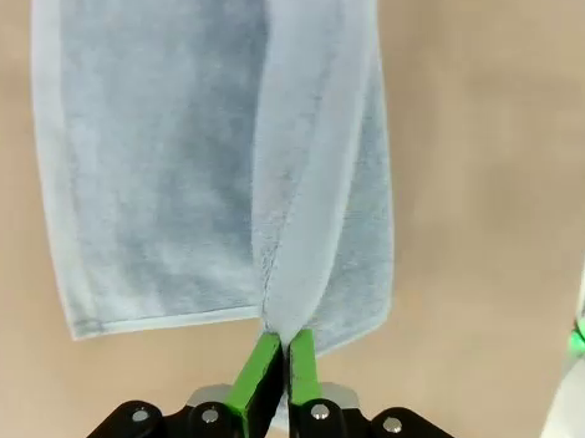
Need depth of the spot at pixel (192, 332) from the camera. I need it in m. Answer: 0.261 meters
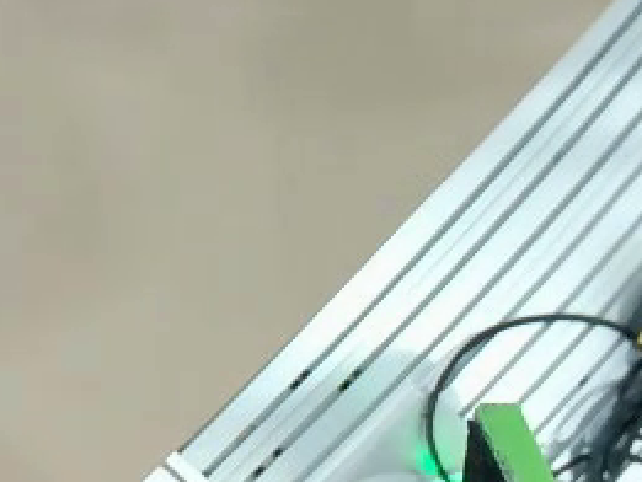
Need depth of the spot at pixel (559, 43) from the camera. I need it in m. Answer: 0.563 meters
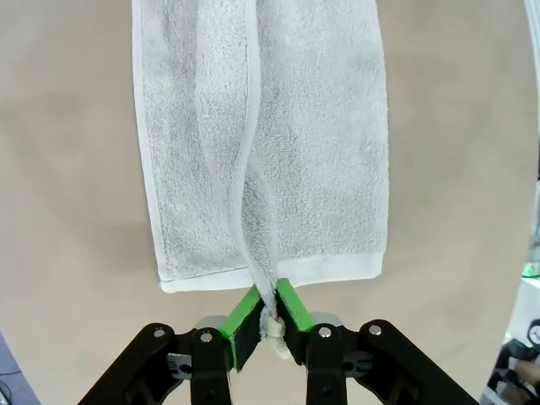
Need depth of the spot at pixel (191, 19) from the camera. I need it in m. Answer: 0.189 meters
